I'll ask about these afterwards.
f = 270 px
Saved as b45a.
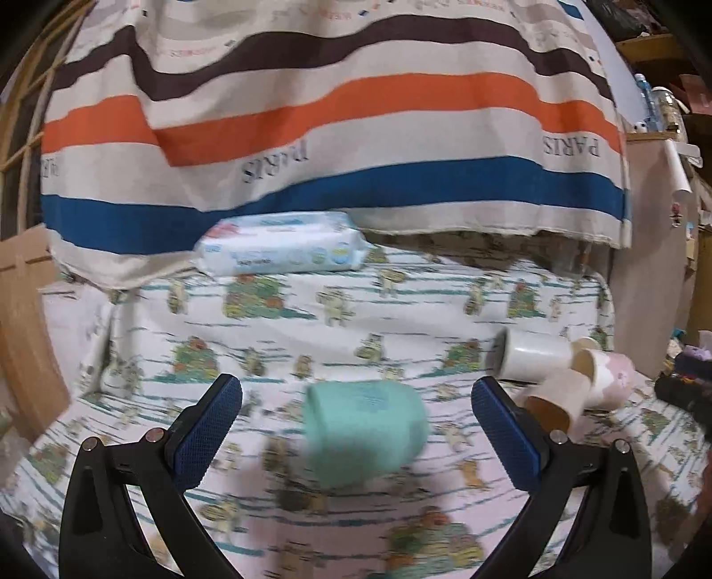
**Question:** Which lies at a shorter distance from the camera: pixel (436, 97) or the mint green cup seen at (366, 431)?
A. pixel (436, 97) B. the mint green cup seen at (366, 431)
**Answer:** B

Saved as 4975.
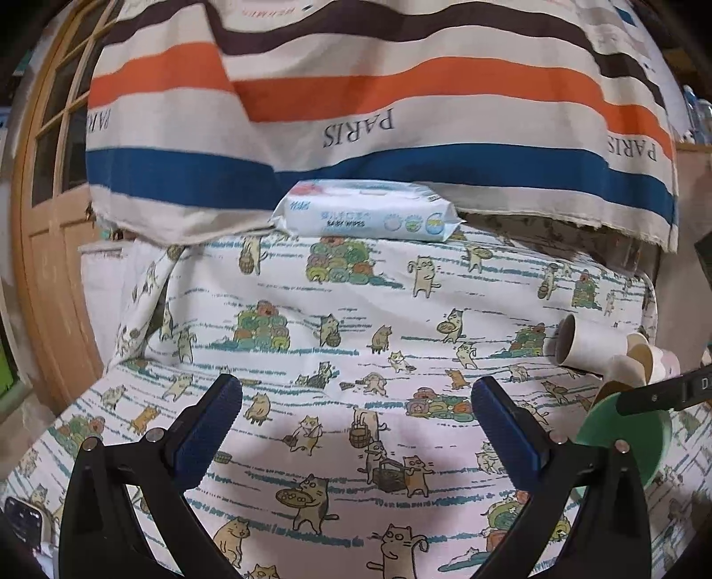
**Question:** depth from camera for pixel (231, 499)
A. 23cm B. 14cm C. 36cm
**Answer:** B

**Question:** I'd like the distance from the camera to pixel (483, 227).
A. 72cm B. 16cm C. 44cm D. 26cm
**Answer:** C

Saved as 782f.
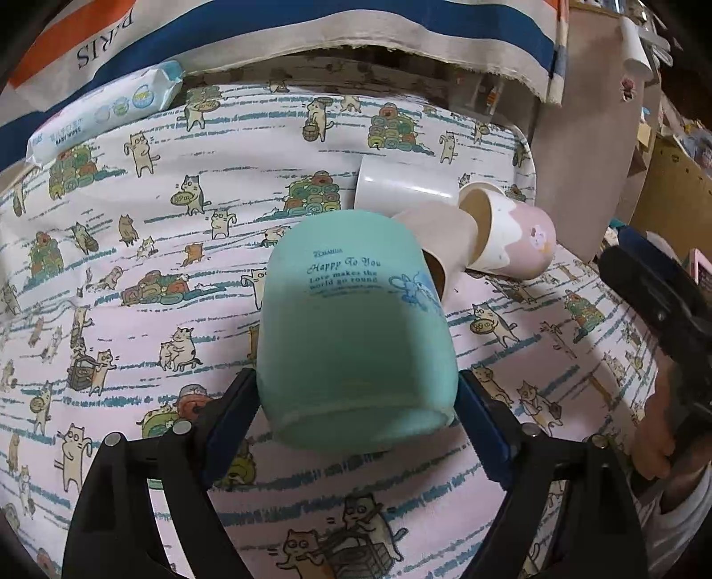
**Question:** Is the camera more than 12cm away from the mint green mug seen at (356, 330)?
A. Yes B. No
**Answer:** B

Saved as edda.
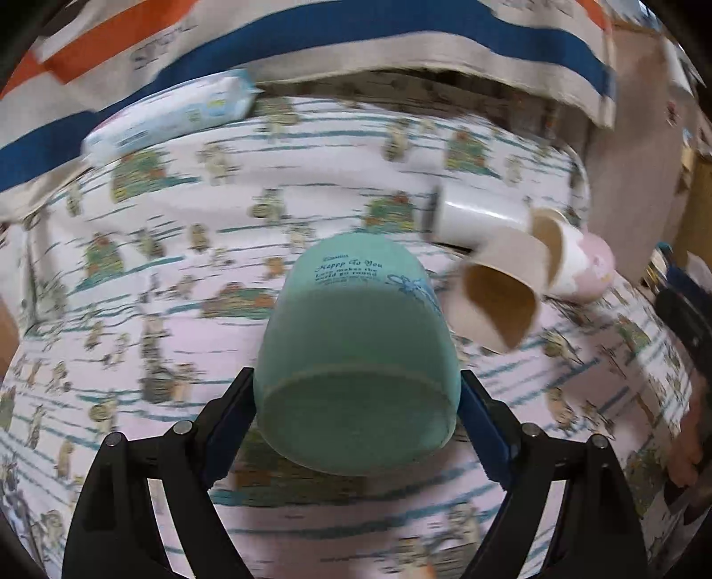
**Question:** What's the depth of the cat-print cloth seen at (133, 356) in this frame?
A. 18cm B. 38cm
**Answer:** A

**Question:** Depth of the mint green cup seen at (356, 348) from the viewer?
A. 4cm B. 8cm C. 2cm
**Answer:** B

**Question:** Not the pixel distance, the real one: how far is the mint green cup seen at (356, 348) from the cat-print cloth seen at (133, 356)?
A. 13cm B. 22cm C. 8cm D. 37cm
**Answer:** B

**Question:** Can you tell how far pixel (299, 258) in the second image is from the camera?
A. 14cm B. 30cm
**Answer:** B

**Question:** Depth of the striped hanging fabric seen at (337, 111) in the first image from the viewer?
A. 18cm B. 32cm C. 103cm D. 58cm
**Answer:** B

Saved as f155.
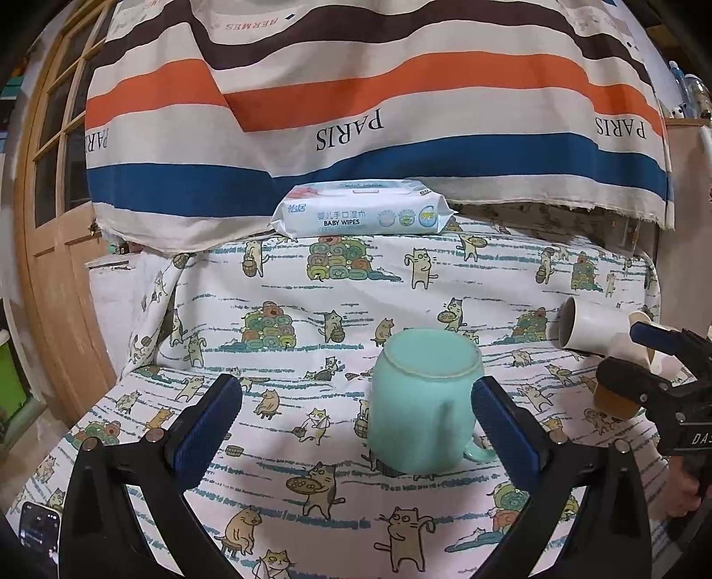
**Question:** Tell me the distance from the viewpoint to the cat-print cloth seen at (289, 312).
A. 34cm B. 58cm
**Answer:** A

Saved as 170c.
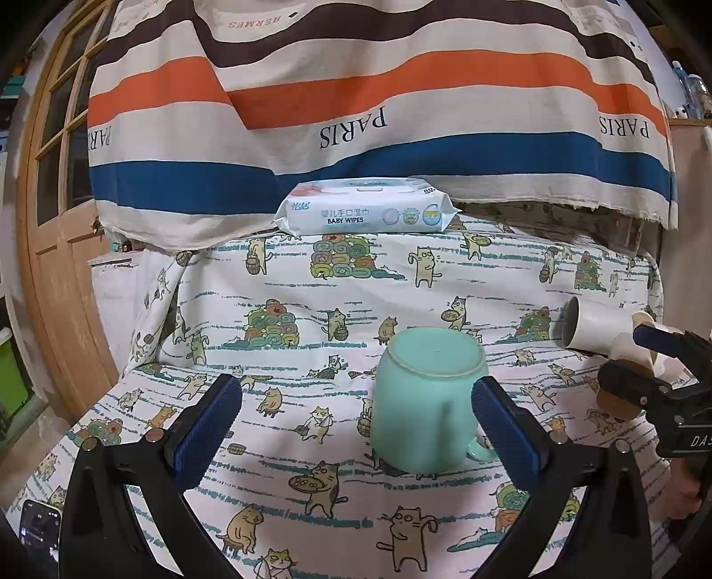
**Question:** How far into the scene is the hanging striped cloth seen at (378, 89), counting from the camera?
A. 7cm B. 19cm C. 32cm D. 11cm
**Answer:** C

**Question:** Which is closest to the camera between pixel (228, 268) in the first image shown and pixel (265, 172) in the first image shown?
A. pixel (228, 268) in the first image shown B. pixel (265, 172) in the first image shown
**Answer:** A

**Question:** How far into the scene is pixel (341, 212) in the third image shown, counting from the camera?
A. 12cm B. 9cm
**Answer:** A

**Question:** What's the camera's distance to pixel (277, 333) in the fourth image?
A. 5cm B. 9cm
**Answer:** B

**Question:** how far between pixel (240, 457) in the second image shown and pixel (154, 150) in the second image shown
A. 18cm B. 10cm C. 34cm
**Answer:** C

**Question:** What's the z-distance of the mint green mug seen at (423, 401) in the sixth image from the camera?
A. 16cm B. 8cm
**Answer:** A

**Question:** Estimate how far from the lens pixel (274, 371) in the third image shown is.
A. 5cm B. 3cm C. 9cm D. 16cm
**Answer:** C

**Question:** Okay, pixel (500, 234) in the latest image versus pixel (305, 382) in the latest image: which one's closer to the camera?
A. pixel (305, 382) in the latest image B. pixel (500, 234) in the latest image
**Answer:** A

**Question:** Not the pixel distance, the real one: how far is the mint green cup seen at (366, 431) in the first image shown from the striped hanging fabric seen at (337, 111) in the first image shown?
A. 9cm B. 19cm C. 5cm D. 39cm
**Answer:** D

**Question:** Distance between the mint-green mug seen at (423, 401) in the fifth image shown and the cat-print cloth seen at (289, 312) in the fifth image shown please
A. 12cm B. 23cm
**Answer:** B

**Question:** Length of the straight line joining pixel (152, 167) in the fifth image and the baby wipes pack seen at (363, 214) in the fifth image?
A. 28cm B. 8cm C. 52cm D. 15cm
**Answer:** A

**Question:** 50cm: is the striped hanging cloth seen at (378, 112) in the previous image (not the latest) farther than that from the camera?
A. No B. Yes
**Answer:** A

